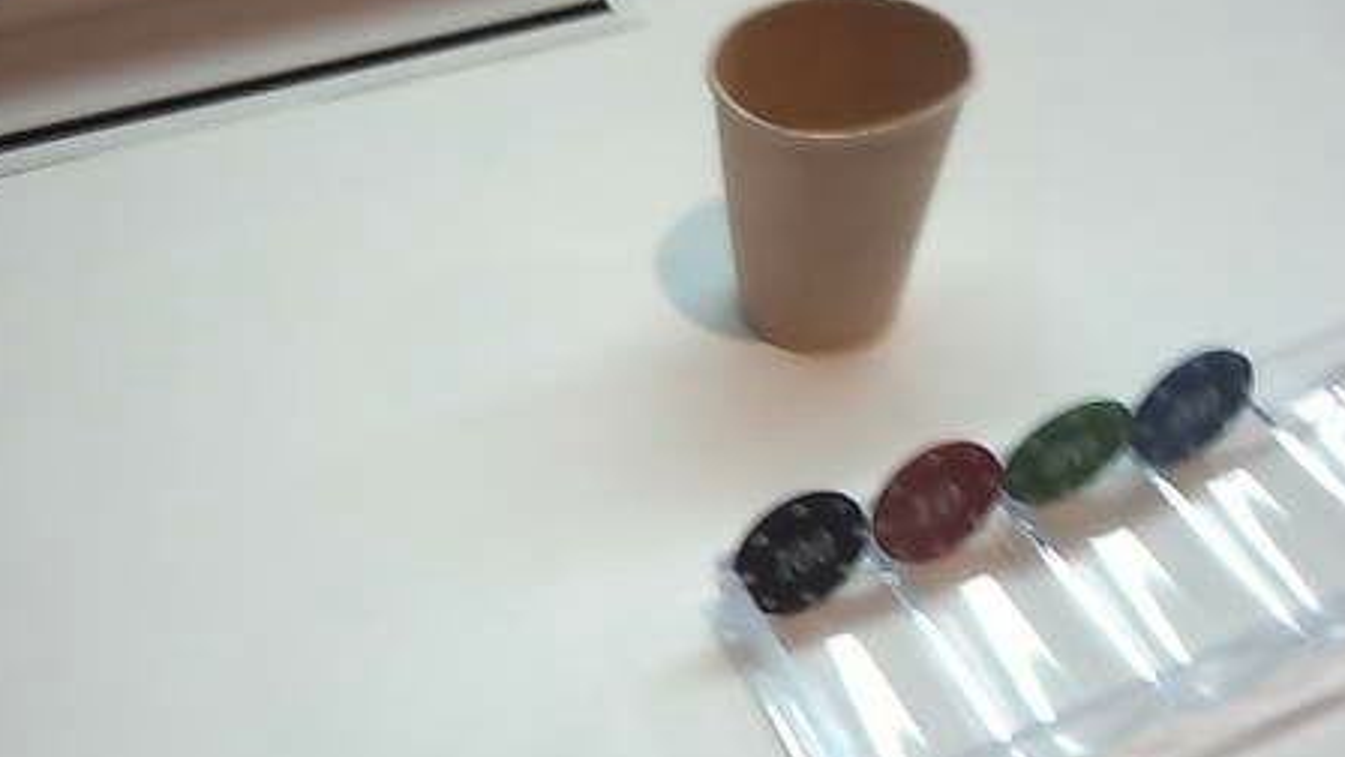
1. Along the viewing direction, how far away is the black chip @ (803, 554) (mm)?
about 346 mm
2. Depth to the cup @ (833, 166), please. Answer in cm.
about 36.6 cm
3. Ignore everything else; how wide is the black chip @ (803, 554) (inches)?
about 1.4 in
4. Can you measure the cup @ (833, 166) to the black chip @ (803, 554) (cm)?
about 10.4 cm
